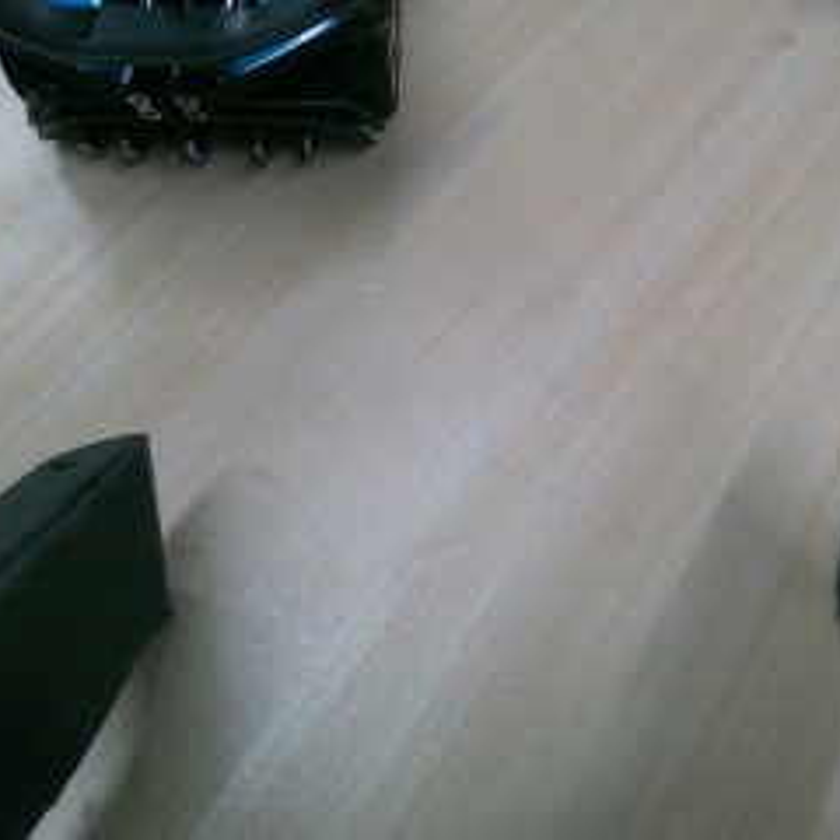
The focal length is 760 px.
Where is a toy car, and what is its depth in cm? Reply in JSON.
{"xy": [131, 71], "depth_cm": 11.6}
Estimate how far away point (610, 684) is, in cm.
9.6
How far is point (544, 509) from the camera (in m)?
0.107
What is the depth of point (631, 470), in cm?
11.0
